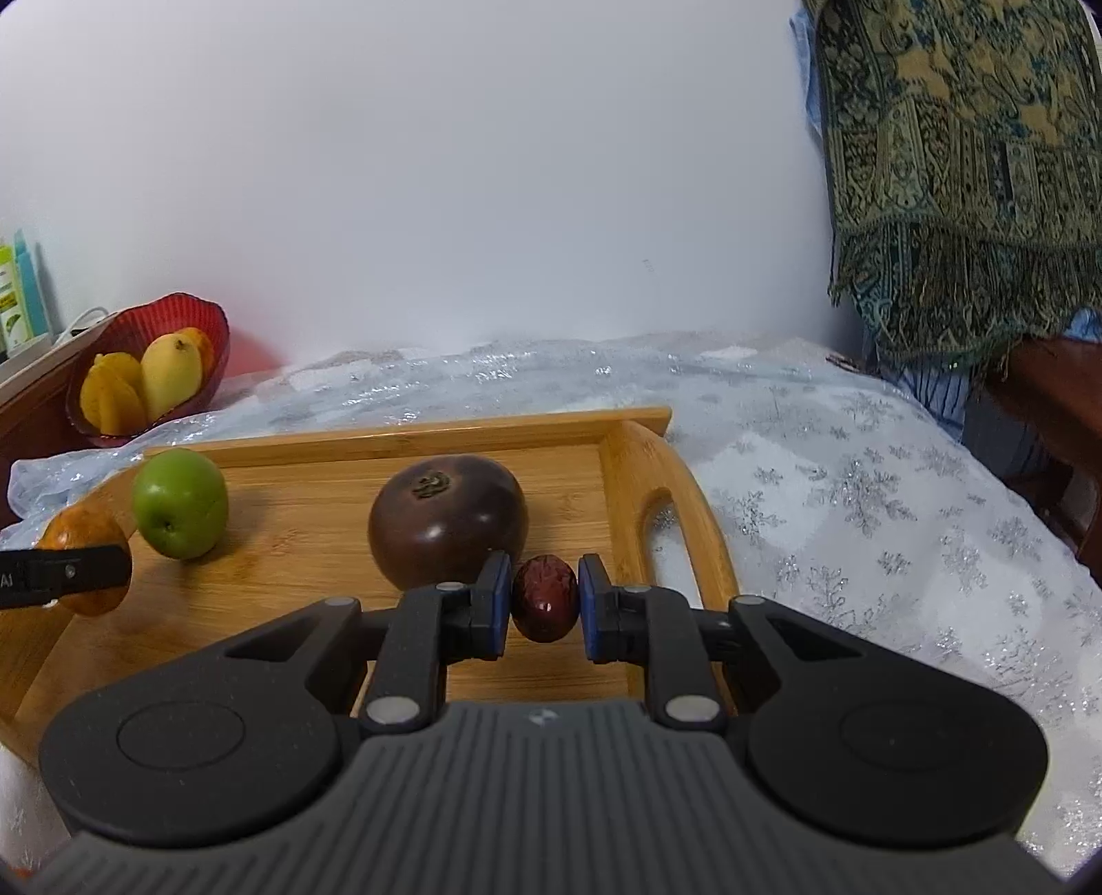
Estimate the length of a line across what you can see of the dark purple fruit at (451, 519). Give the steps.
Real size ≈ 6.5 cm
Endpoints: (369, 529), (526, 511)
Apparent size = sqrt((526 - 369)^2 + (529 - 511)^2) = 158 px
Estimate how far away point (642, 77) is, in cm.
45.3
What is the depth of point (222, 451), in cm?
30.9
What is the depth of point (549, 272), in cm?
56.7
